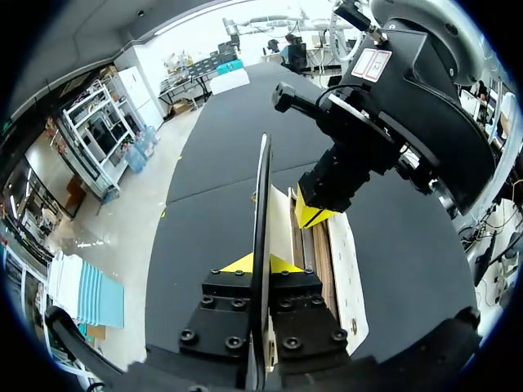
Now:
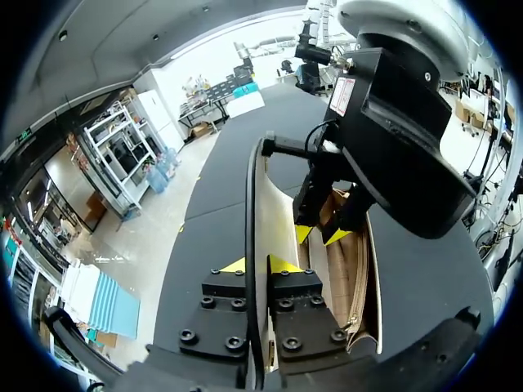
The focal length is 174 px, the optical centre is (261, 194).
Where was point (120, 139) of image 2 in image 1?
[99, 118]
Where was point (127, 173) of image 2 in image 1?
[106, 154]
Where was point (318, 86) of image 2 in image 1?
[303, 67]
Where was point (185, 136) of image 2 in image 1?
[165, 113]
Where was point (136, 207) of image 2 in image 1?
[114, 189]
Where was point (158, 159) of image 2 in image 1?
[137, 138]
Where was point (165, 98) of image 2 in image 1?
[146, 75]
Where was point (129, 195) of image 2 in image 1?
[108, 177]
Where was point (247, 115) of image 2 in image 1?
[231, 92]
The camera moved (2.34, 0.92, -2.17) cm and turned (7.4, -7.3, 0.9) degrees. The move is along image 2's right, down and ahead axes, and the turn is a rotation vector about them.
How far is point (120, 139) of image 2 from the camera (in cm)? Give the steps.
In image 1: (99, 118)
Lens distortion: too large to triangulate
Depth ≈ 256.1 cm
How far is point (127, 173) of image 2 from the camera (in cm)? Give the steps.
In image 1: (106, 154)
Lens distortion: too large to triangulate
Depth ≈ 260.7 cm
